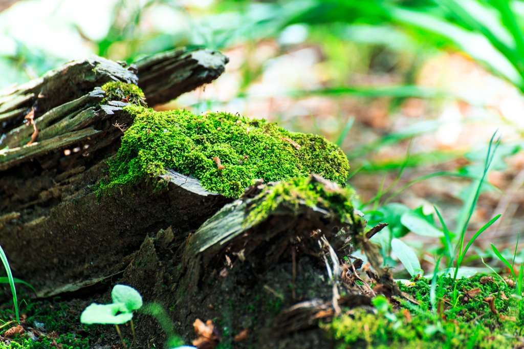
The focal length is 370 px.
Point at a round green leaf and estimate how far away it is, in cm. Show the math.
Location: (105, 314)
Edges: (80, 315), (132, 313)
Apparent size = √((132 - 80)² + (315 - 313)²) = 52 px
Real size ≈ 3.6 cm
Depth = focal length · real size / apparent size = 370 · 3.6 / 52 = 25.6 cm
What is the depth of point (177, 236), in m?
0.334
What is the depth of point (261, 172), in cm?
34.0
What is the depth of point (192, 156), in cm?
33.8
